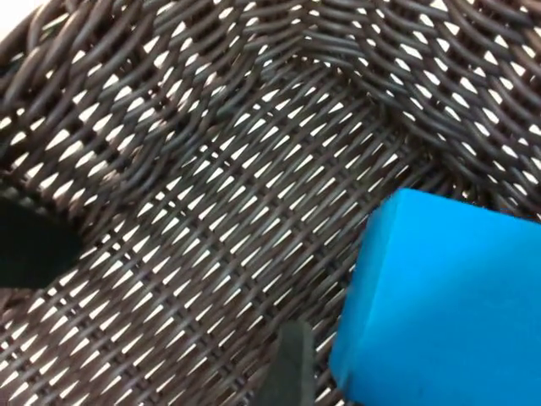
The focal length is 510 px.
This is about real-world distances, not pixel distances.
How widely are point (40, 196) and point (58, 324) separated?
5.9 centimetres

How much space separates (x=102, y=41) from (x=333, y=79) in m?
0.09

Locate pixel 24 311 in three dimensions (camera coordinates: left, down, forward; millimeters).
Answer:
(93, 36, 198)

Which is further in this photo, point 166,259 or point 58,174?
point 166,259

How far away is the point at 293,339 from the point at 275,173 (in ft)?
0.37

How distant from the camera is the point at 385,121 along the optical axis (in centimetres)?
20.8

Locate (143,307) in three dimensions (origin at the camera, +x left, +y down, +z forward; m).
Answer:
(0.048, 0.034, 0.197)

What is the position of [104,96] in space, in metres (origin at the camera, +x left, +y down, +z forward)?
(0.052, -0.038, 0.165)

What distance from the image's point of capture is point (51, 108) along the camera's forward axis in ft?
0.51

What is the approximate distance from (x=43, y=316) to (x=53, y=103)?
0.285 feet

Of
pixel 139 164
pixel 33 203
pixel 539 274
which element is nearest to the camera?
pixel 539 274

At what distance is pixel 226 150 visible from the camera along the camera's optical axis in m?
0.21

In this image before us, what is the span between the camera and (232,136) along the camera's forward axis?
0.694ft

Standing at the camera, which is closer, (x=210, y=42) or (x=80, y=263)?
(x=210, y=42)

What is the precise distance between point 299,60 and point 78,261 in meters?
0.12

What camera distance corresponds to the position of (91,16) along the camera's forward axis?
15.0cm

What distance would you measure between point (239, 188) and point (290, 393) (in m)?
0.13

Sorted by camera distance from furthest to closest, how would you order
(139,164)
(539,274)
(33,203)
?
(139,164) > (33,203) > (539,274)

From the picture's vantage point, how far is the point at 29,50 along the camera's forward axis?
0.476 feet

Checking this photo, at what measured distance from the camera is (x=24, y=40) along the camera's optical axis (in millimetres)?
146

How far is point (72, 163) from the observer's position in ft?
0.55

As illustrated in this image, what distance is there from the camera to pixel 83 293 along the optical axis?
201mm
